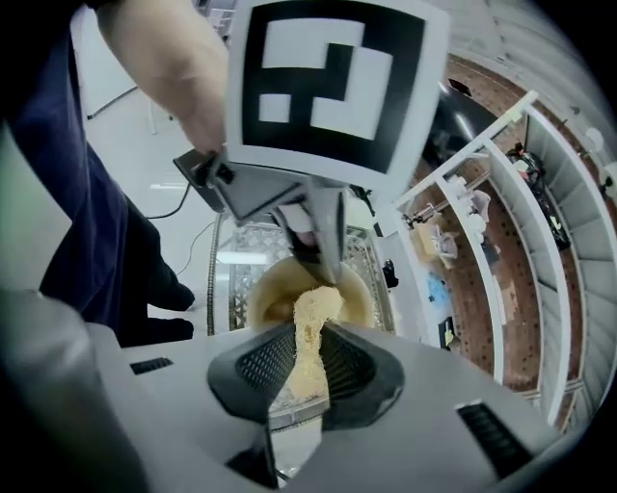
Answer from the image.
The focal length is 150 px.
How far off is point (435, 190) from whoever took this picture?
Answer: 111.3 centimetres
Find out if the yellow sponge near (307, 337) is farther than 18 centimetres from the camera
Answer yes or no.
Answer: No
At what distance from the camera does point (377, 258) appear?
Answer: 59.2 centimetres
Which is farther from the spot the photo was taken from, point (195, 279) or point (345, 275)?
Answer: Point (195, 279)
I'm wondering how far the yellow sponge near (307, 337) is from point (238, 279).
Answer: 31.4 centimetres
From where this photo was taken, how far away is point (215, 317)?
Answer: 26.9 centimetres
